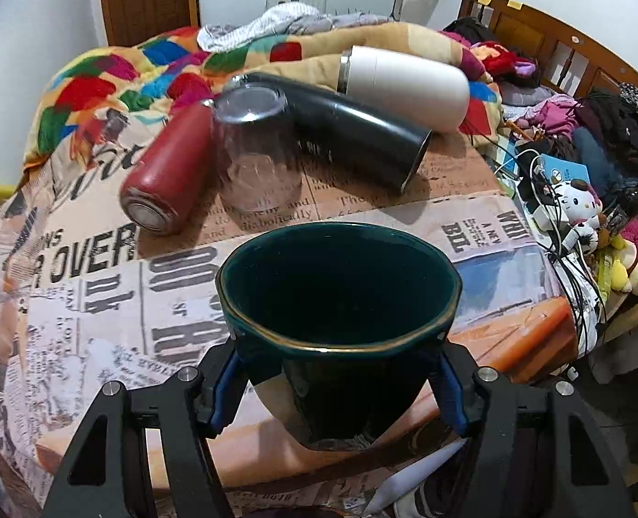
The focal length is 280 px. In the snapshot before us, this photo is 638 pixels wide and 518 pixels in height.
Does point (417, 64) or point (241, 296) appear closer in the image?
point (241, 296)

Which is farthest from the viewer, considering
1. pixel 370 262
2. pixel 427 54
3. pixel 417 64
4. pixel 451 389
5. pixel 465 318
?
pixel 427 54

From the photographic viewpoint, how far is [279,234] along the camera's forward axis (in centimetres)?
10.4

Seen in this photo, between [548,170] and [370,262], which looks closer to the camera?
[370,262]

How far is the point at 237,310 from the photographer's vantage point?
7.1 cm

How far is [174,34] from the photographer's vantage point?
0.666 metres

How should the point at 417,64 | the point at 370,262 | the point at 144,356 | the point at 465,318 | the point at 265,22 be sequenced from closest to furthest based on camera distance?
the point at 370,262 < the point at 144,356 < the point at 465,318 < the point at 417,64 < the point at 265,22

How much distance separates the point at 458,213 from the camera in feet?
0.756

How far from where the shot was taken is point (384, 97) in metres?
0.242

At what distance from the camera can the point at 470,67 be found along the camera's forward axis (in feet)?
1.777

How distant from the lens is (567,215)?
17.27 inches

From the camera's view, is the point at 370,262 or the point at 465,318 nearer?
the point at 370,262

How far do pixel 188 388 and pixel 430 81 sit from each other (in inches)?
11.95

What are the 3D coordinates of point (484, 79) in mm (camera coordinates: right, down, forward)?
(461, -507, 579)

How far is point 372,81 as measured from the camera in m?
0.232

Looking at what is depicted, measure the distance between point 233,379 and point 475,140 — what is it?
2.030 ft

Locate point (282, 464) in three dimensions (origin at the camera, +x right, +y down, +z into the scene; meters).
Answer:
(-0.024, 0.124, 0.137)

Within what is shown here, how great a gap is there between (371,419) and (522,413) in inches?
1.89

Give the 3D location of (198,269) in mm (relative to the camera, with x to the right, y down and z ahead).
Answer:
(-89, 8, 197)

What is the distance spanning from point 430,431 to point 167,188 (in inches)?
12.96

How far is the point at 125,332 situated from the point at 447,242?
0.860 feet

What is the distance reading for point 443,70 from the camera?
0.226m

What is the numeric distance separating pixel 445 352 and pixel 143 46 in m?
1.114
